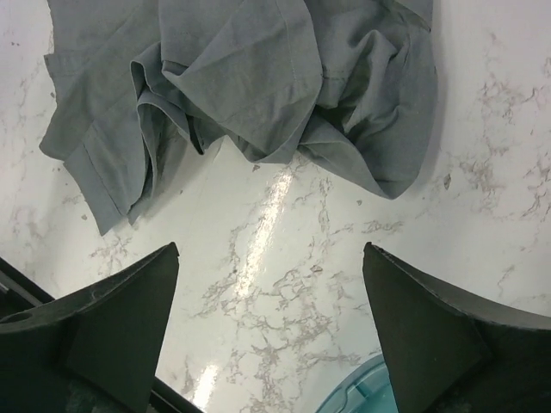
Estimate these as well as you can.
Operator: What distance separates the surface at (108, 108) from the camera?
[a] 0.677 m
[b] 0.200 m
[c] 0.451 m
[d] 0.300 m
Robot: [c]
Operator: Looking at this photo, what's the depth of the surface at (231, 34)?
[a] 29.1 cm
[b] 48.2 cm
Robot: [a]
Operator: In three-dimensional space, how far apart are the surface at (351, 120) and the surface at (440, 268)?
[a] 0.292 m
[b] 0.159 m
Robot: [b]
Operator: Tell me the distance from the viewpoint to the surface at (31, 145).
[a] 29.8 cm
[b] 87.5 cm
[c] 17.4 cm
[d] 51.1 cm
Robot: [d]
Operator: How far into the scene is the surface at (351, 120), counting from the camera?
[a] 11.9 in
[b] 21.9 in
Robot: [a]
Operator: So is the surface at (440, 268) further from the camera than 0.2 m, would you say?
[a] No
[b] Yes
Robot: [b]
